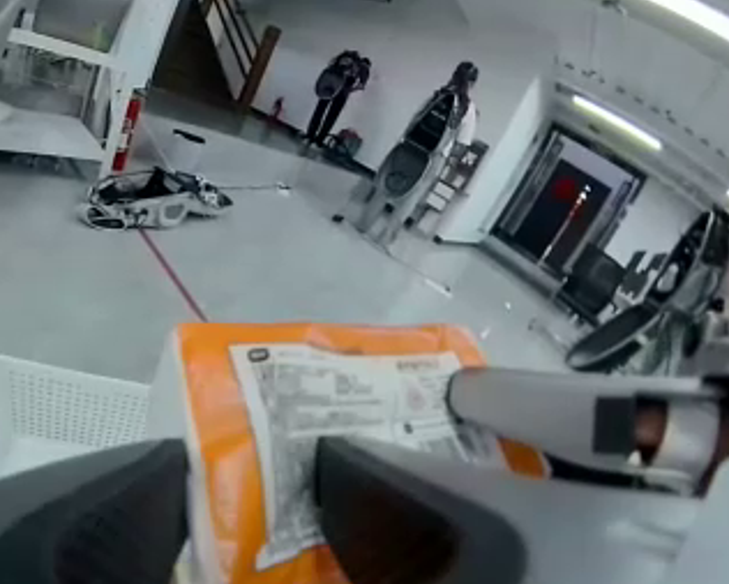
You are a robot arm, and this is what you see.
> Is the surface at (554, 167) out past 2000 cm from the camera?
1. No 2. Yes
1
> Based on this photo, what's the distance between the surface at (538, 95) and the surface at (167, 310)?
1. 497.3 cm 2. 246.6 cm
1
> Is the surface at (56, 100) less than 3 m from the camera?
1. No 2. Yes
2
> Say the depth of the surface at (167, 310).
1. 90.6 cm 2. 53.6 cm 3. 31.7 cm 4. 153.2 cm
1
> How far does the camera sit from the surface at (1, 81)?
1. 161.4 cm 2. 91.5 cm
2
